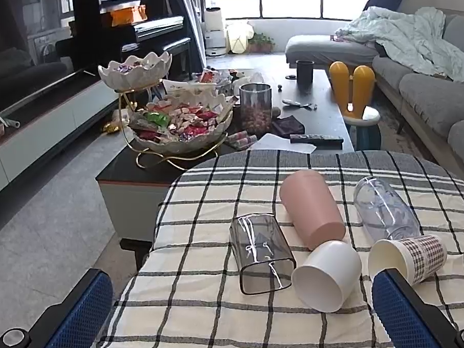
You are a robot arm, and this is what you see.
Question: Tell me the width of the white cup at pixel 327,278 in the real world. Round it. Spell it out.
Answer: three inches

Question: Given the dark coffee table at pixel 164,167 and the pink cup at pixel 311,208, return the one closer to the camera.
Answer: the pink cup

